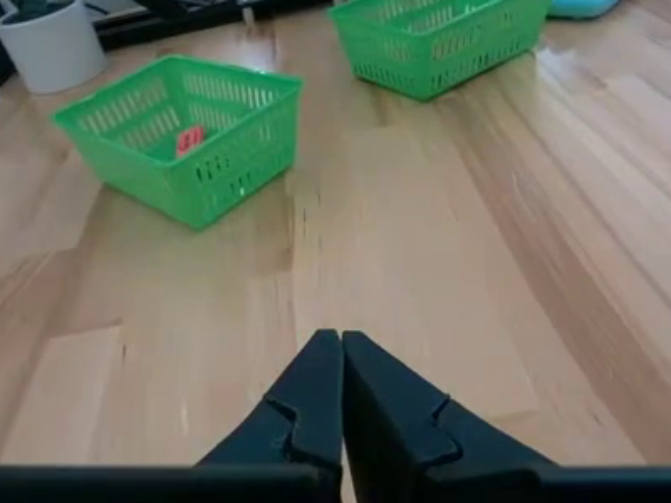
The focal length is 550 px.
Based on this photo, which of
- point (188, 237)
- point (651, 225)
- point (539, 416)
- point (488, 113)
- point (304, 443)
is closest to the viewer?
point (304, 443)

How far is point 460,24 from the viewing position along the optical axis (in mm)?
388

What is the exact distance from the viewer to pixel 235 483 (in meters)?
0.03

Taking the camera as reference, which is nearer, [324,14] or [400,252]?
[400,252]

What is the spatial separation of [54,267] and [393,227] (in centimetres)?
20.5

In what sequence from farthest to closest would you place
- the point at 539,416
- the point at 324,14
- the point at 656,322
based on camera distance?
the point at 324,14
the point at 656,322
the point at 539,416

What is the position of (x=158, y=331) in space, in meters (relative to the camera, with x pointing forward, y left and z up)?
(0.267, 0.089, -0.040)

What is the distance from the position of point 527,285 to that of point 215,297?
6.03 inches

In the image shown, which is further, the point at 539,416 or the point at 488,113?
the point at 488,113

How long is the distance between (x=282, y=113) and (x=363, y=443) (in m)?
0.27

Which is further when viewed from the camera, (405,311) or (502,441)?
(405,311)

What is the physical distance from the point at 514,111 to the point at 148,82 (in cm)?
26.8

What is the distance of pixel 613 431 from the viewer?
202 mm

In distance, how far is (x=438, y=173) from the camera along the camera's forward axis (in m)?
0.34

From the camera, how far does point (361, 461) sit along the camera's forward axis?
0.278ft

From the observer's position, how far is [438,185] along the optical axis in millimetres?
329

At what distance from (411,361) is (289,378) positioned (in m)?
0.16

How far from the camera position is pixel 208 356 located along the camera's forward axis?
0.25 m

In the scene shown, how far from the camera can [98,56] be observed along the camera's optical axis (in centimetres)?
59.5

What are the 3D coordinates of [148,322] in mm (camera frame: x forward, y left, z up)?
(273, 97, -37)

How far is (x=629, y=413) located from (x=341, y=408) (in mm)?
175

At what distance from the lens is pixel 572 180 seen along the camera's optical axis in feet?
1.04

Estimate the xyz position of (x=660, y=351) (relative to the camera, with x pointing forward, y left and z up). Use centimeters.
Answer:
(22.5, -12.8, -4.0)
